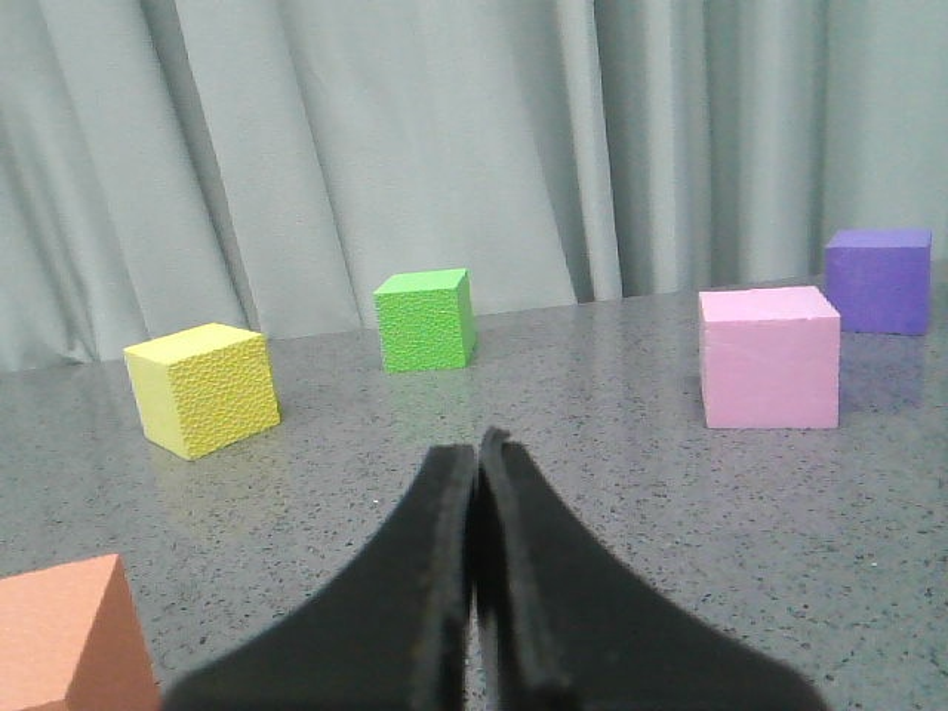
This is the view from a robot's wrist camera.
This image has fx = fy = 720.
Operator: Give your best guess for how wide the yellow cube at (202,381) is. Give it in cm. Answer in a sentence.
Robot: To grasp the yellow cube at (202,381), the gripper must open about 8.3 centimeters.
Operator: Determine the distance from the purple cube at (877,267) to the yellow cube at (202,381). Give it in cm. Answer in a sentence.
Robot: The straight-line distance between the purple cube at (877,267) and the yellow cube at (202,381) is 43.2 centimeters.
